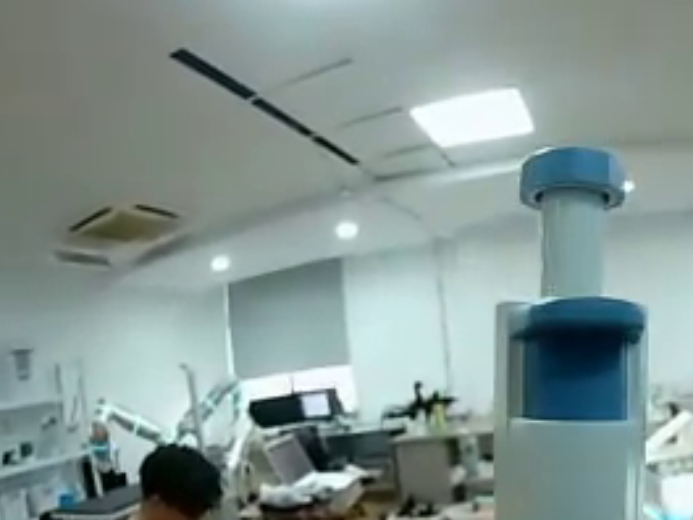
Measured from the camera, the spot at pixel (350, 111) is 298.8 cm away.
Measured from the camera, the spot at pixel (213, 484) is 143.7 cm away.
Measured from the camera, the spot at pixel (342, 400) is 574.7 cm away.
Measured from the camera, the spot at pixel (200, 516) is 141.1 cm away.
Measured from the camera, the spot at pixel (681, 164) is 343.6 cm away.
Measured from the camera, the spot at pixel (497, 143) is 352.0 cm away.
